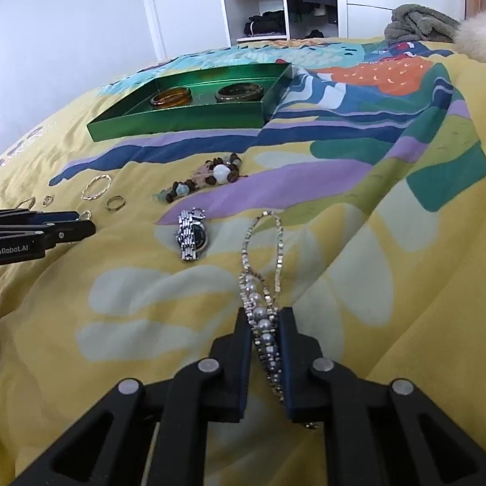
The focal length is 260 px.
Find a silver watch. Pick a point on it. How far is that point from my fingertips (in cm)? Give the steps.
Where the fingertips would meet: pixel (267, 317), depth ≈ 12.9 cm
Silver watch: pixel (191, 235), depth ≈ 17.0 cm
Ahead = object depth - fingertip depth = 17.0 - 12.9 = 4.1 cm
Right of the fingertips ≈ -5.0 cm
Down from the fingertips ≈ -4.3 cm
Distance = √(ahead² + right² + down²) = √(4.1² + (-5.0)² + (-4.3)²) = 7.8 cm
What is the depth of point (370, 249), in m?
0.128
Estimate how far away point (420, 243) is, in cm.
11.4
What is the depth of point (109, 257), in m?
0.175
